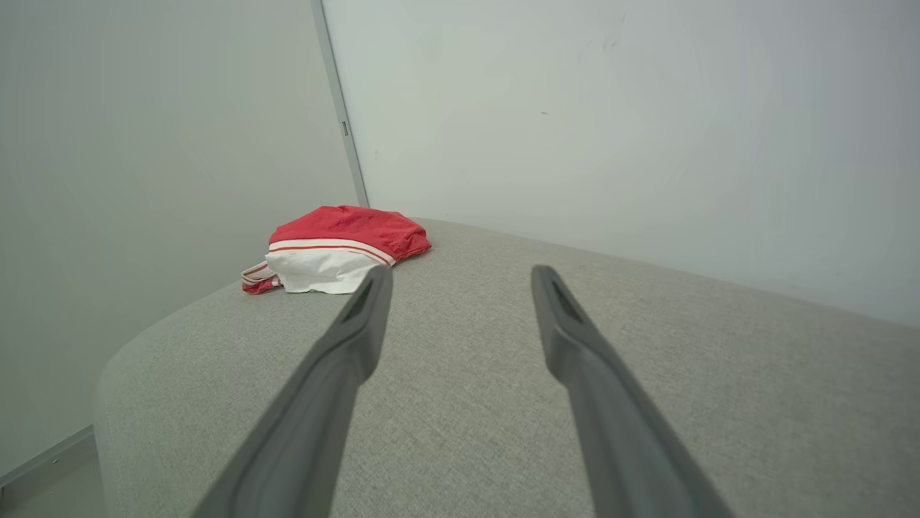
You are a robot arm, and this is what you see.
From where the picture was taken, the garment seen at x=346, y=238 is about 44.5cm away.
